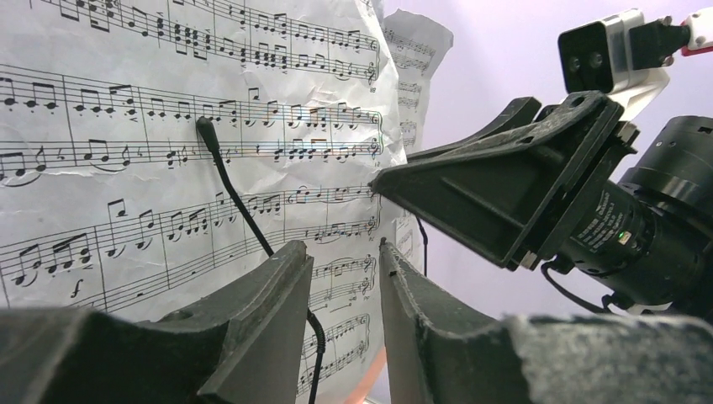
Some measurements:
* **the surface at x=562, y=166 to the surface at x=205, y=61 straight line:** 7.0 in
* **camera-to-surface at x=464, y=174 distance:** 7.8 in
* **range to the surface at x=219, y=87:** 5.8 in
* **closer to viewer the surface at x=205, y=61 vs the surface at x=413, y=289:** the surface at x=413, y=289
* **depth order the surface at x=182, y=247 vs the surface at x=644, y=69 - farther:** the surface at x=644, y=69
